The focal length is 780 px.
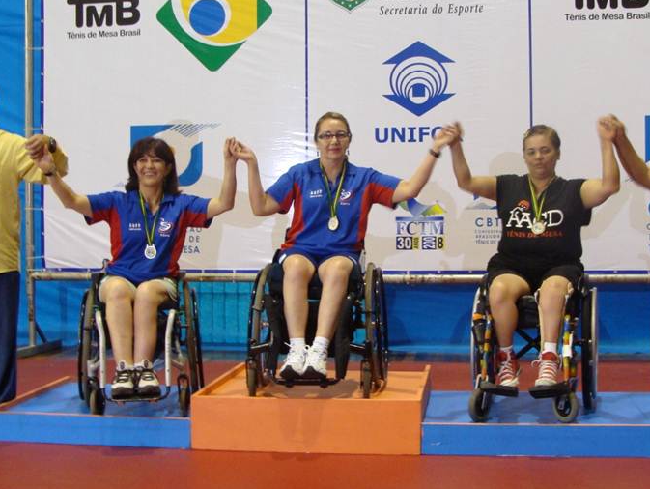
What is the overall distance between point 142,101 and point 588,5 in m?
2.74

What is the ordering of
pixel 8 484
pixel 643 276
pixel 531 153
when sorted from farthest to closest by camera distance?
pixel 643 276
pixel 531 153
pixel 8 484

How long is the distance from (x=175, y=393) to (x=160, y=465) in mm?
739

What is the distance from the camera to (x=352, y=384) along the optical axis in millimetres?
3194

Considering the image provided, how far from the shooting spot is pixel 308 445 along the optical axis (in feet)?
9.17

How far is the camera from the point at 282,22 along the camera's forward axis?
15.6 ft

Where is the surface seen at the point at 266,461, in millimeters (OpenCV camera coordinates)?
(-204, 752, 2703)

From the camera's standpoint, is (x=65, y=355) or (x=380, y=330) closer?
(x=380, y=330)

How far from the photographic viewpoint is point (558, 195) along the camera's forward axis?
3.00m

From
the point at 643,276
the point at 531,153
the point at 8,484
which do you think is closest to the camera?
the point at 8,484

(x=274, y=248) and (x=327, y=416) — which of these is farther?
(x=274, y=248)

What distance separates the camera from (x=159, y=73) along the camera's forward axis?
486 centimetres

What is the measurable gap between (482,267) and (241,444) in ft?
7.32

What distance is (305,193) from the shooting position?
314cm

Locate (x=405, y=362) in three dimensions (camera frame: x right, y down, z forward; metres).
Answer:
(0.48, 0.70, 4.59)

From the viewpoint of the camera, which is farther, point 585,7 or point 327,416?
point 585,7

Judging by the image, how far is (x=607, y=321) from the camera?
477 cm

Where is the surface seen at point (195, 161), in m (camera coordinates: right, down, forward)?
(-0.80, -0.51, 4.85)

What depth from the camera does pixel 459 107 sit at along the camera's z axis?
4.58 m

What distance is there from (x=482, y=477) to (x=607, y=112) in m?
2.74

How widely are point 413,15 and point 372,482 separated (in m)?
3.04

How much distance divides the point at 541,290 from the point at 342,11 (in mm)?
2556

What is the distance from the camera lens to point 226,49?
4.80 meters
